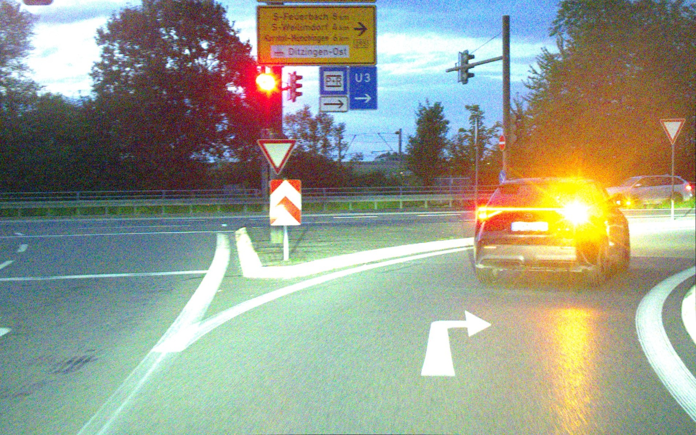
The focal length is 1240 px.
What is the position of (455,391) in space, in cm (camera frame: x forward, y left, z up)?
(932, -82, -133)

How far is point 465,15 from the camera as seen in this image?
2561 cm

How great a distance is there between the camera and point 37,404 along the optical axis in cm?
896

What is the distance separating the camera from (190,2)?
206 feet

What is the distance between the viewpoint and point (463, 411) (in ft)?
28.2

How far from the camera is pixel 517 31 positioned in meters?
46.0

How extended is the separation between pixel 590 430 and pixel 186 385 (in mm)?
3168

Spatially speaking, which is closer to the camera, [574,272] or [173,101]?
[574,272]

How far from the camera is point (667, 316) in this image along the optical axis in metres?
14.7

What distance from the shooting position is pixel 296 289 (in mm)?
17406

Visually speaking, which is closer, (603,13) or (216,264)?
(216,264)

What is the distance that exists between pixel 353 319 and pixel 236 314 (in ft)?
4.95

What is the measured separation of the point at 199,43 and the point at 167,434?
5555 cm

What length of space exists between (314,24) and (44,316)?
40.8 ft

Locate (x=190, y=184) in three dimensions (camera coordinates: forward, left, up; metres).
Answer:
(63.76, 7.95, 1.45)

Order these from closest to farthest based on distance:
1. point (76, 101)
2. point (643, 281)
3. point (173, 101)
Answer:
1. point (643, 281)
2. point (173, 101)
3. point (76, 101)

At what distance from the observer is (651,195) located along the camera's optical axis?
53.8 metres

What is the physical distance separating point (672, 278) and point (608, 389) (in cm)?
1083

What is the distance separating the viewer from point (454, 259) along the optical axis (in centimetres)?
2345

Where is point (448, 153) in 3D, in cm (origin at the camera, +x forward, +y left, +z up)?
(7497, -622, 358)

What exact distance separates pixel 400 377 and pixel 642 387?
6.25 feet

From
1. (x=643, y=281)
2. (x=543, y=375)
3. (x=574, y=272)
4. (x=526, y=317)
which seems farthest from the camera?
(x=643, y=281)

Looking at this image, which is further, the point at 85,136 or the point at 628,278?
the point at 85,136
